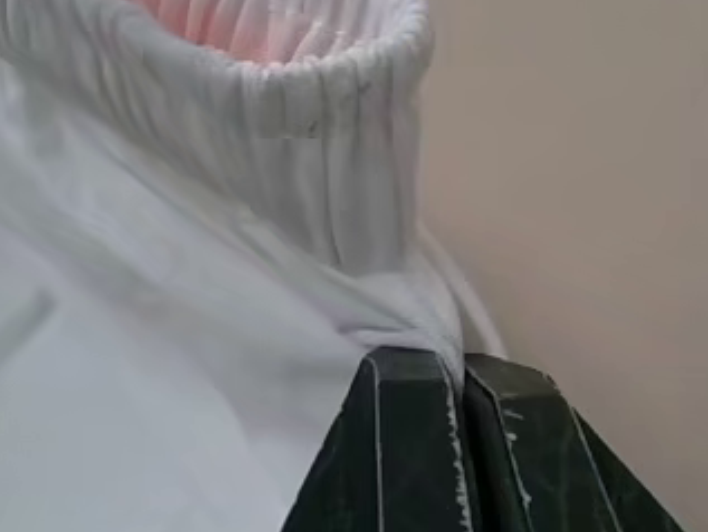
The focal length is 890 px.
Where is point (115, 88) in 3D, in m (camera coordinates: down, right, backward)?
(-0.018, -0.024, -0.090)

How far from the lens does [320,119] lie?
0.250 feet

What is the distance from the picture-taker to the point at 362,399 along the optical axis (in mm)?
76

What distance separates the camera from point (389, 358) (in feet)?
0.258

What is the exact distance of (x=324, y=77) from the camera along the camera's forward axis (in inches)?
2.90

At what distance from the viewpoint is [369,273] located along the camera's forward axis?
8.9 cm

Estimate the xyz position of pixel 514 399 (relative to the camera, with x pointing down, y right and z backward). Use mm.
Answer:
(11, 14, -74)

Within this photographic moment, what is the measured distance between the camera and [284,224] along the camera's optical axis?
3.50 inches

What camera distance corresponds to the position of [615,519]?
0.209ft

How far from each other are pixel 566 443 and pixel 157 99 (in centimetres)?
4.9

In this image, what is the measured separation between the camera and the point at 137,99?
0.088m

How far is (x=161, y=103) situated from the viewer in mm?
85

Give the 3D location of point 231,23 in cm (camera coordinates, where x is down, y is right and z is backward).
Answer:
(-2.5, -1.2, -9.2)
